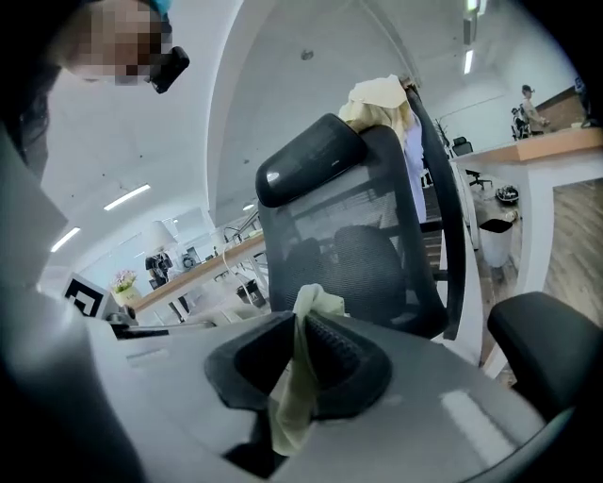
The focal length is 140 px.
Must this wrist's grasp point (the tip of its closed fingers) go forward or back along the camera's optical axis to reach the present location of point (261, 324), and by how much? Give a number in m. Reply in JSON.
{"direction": "back", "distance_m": 0.025}

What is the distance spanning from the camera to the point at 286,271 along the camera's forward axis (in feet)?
1.367

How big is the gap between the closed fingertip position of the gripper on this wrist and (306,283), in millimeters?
275

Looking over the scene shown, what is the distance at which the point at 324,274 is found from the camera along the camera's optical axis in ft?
1.148

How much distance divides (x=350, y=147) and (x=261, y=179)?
11.04 inches

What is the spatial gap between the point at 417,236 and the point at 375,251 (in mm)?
91

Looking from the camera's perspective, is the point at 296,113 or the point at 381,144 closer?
the point at 381,144

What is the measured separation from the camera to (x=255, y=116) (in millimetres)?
2563

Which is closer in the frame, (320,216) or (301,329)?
(301,329)

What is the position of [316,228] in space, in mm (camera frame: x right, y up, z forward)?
(41, 35, 385)

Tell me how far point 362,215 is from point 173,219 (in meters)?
4.849

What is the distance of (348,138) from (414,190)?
0.670 feet

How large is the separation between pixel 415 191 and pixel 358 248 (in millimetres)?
212

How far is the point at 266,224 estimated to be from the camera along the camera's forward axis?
0.504 meters

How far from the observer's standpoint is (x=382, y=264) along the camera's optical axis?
272 mm

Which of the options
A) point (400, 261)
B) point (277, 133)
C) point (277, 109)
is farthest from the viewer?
point (277, 133)

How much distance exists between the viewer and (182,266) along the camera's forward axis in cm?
45.4

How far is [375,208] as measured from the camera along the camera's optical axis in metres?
0.296

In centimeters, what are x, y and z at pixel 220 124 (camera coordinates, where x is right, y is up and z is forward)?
(-90.7, 133.0, 121.0)

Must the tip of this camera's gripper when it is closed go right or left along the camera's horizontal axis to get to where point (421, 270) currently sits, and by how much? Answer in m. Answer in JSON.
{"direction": "right", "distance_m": 0.233}

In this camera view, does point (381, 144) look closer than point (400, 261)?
No

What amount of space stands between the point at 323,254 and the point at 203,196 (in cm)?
460.4

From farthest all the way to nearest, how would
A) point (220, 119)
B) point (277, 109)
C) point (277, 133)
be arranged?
point (277, 133) → point (277, 109) → point (220, 119)

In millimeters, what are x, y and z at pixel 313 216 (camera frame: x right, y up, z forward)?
(34, 71, 396)

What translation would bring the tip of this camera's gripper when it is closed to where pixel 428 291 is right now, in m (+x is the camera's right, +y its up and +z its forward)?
(0.245, -0.041, 0.100)

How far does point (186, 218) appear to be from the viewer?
3.533 metres

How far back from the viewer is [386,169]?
283 millimetres
